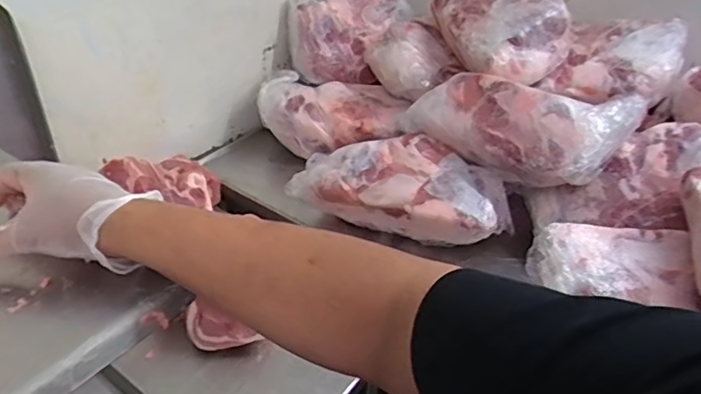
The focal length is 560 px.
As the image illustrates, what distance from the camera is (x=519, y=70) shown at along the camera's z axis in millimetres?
1105

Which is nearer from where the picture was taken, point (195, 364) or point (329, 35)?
point (195, 364)

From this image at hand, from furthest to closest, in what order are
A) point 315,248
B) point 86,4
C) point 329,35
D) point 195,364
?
point 329,35 > point 86,4 > point 195,364 > point 315,248

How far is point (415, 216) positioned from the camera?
3.297 feet

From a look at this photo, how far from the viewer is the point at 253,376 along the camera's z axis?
2.637 ft

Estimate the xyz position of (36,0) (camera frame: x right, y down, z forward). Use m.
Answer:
(-0.470, -0.294, 0.842)

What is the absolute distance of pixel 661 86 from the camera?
1.14 meters

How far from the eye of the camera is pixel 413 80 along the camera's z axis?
1.15 m

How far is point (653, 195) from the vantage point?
979mm

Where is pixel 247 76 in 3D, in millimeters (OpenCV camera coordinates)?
(-235, -274, 1281)

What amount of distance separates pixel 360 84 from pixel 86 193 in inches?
35.76

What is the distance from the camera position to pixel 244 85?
1.29 m

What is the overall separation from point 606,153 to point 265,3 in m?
0.78

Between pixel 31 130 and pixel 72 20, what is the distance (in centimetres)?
19.0

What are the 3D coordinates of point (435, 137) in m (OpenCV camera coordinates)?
(0.161, -0.113, 1.072)

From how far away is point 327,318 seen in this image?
399 millimetres

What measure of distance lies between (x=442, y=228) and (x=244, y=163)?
506mm

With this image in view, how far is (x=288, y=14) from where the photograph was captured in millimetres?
1289

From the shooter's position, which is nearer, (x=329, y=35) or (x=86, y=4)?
(x=86, y=4)

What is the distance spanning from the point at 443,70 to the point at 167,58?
57.4cm

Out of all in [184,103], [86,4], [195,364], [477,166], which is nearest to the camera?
[195,364]

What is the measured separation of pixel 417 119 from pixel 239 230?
27.28 inches

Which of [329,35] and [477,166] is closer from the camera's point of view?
[477,166]
